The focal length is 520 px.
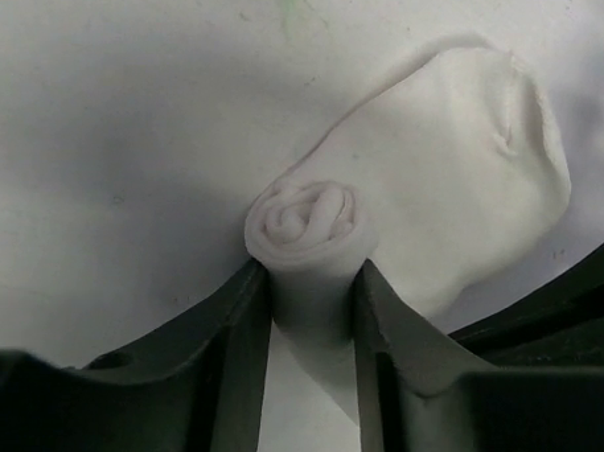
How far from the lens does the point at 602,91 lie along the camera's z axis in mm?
226

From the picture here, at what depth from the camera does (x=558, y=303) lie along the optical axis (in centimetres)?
16.3

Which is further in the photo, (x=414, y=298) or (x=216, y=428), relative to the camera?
(x=414, y=298)

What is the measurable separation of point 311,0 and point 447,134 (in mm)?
64

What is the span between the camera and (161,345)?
8.5cm

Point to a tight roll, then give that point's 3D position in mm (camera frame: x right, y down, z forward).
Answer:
[309, 226], at (2, 0, 140)

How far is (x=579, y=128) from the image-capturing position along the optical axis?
225mm

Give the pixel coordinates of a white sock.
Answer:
[468,169]

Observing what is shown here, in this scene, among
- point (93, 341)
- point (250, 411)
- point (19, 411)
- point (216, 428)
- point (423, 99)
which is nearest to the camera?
point (19, 411)

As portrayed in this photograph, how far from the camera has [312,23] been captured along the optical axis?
0.142 m

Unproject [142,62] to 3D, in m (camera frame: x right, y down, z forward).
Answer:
(-0.038, -0.039, 0.123)

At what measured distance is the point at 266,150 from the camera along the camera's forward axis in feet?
0.482

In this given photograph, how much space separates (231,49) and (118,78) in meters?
0.029

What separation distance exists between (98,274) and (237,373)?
0.194 feet

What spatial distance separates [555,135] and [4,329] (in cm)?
19.0

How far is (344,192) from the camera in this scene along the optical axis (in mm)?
150

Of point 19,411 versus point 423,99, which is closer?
point 19,411

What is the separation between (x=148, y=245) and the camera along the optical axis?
0.453 feet

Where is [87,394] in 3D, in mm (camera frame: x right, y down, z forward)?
(-18, 14, 44)
